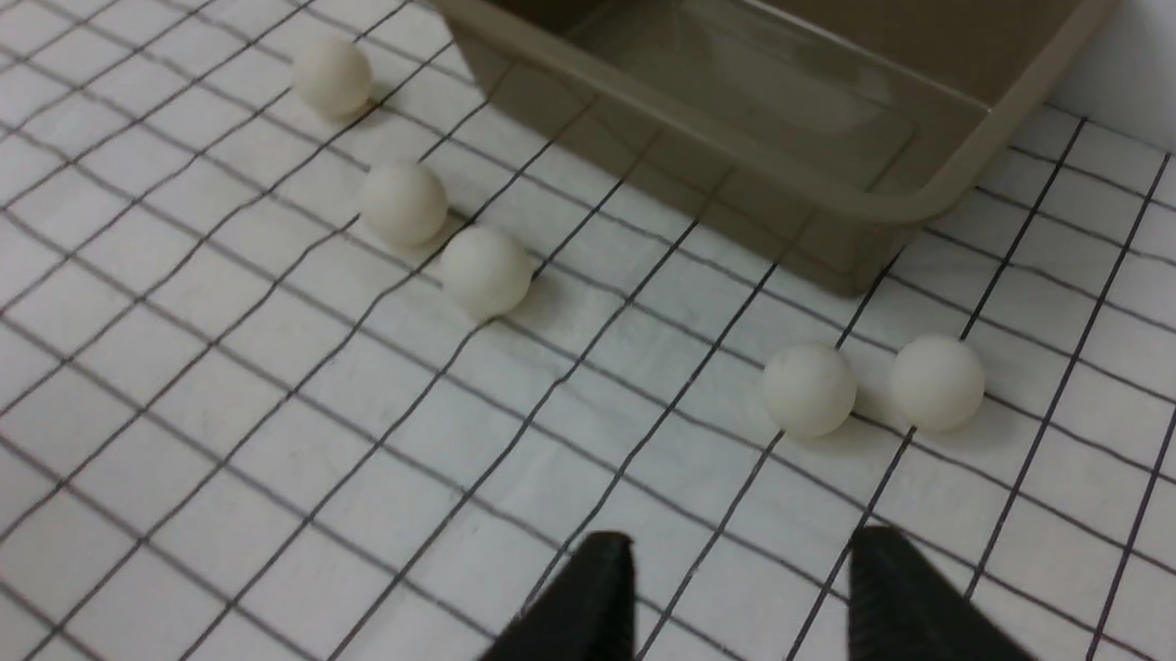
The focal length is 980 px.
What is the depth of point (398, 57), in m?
0.55
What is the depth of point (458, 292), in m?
0.43
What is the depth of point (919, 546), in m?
0.38
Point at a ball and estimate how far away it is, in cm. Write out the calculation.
Position in the image: (805, 383)
Edges: (765, 405), (853, 375)
Size in the image = √((853 - 765)² + (405 - 375)²) = 93 px
Real size ≈ 3.8 cm
Depth = focal length × real size / size in the image = 980 × 3.8 / 93 = 40.0 cm
